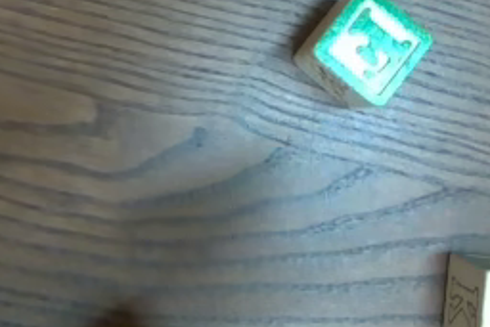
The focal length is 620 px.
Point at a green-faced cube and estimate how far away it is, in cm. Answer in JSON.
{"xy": [368, 44], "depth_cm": 20.1}
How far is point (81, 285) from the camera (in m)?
0.219
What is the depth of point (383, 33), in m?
0.202
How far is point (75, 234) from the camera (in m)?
0.219
